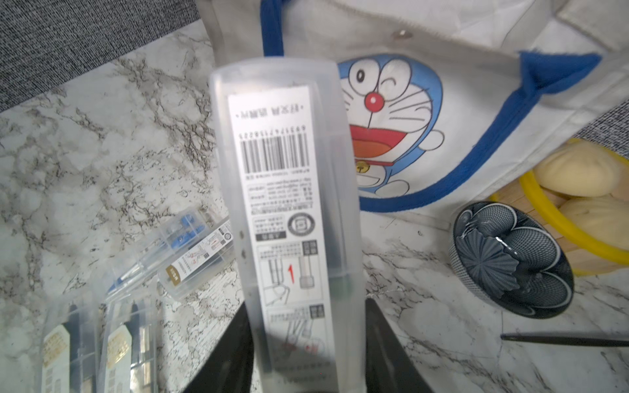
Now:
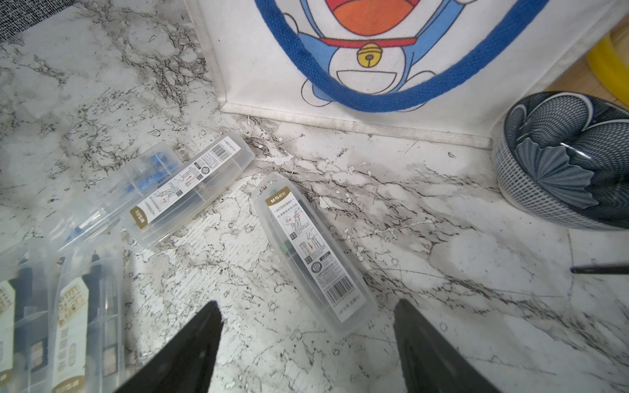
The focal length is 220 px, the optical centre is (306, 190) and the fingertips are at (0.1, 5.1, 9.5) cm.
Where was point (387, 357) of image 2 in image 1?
out of view
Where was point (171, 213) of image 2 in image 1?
[200, 272]
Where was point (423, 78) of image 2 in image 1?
[399, 184]
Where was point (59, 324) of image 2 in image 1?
[108, 365]
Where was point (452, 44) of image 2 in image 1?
[419, 168]
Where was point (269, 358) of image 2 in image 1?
out of view
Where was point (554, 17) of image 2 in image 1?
[484, 164]
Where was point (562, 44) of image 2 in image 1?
[491, 178]
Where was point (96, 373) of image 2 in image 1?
out of view
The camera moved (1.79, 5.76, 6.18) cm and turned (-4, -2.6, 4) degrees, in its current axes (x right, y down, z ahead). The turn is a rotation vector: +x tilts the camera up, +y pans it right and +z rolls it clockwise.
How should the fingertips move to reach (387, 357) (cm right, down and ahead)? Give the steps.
Same point in image 1: out of view, so can't triangulate
Depth ≈ 16.3 cm
Right of the camera ≈ 6.0 cm
Down from the camera ≈ 11.6 cm
From the fingertips = (right, down, depth) - fingertips = (6.0, 11.6, 16.3) - (0.1, 5.1, 9.5) = (5.9, 6.5, 6.8) cm
Is that point where the fingertips would close? no
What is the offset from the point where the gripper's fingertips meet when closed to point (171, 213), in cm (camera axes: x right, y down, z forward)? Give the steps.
Same point in image 1: (200, 272)
Lens distortion: small
Without the rotation = (200, 272) rotated by (4, 2.6, -4) degrees = (220, 260)
Parallax in x = 220 - 171 = 49 px
Pixels from centre = 220 - 306 = -86 px
Depth = (focal length * move right - pixels from centre * move ahead) / parallax = (220 * 1.79 - (-86) * 6.18) / 49 = (393.8 - (-531.48)) / 49 = 925.28 / 49 = 18.9 cm
Right of the camera ≈ -11.6 cm
Down from the camera ≈ 1.8 cm
From the fingertips = (right, down, depth) - fingertips = (-11.6, 1.8, 18.9) - (0.1, 5.1, 9.5) = (-11.7, -3.3, 9.4) cm
Is that point where the fingertips would close? no
